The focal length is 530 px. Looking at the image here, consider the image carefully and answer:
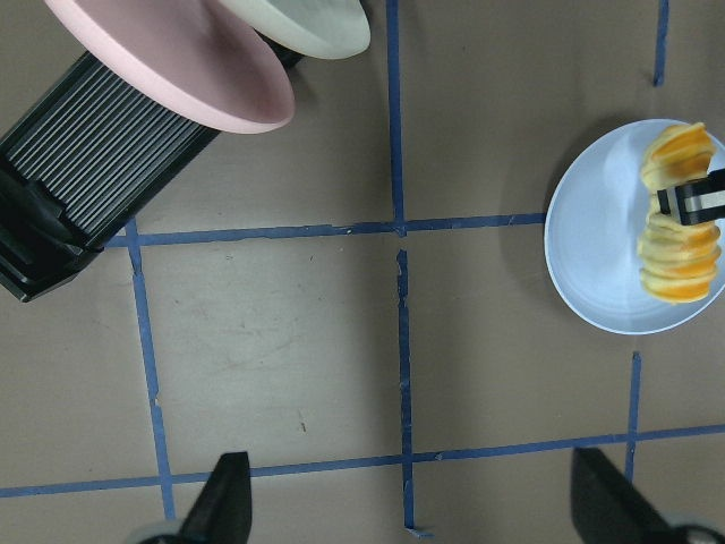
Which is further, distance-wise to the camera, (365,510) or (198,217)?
(365,510)

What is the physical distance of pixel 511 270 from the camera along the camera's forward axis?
1.671 feet

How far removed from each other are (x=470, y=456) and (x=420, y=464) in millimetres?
53

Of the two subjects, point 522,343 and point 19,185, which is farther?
point 522,343

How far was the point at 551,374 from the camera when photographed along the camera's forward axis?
53.6 cm

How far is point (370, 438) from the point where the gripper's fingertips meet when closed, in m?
0.388

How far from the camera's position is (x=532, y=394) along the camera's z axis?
539 mm

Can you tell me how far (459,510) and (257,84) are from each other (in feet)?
1.523

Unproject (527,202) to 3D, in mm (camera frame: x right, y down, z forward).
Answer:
(153, -68, 496)

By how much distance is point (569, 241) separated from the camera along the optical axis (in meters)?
0.502

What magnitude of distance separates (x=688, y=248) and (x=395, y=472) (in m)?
0.342

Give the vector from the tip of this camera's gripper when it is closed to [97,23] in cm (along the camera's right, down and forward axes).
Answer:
(-14.7, -18.4, 10.3)

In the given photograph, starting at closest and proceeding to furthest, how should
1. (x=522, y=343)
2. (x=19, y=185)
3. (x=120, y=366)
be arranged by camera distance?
(x=19, y=185), (x=120, y=366), (x=522, y=343)

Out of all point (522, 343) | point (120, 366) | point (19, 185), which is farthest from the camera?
point (522, 343)

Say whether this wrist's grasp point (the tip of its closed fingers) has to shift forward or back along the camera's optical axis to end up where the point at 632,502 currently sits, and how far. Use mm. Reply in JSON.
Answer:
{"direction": "back", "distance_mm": 44}

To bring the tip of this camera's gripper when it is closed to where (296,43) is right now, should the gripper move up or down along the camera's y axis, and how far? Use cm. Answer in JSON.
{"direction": "up", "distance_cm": 19.6}

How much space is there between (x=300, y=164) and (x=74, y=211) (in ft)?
0.645

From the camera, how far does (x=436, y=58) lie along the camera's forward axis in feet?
1.515

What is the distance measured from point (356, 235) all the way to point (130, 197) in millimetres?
198

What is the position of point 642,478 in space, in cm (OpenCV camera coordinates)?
(30.3, 22.4, 57.3)

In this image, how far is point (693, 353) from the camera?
546mm

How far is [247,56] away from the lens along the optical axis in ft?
1.346

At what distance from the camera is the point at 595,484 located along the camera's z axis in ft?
0.428

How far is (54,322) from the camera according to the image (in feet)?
1.571

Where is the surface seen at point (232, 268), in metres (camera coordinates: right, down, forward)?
(-0.122, -0.006, 0.484)

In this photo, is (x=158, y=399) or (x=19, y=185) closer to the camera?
(x=19, y=185)

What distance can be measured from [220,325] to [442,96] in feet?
0.959
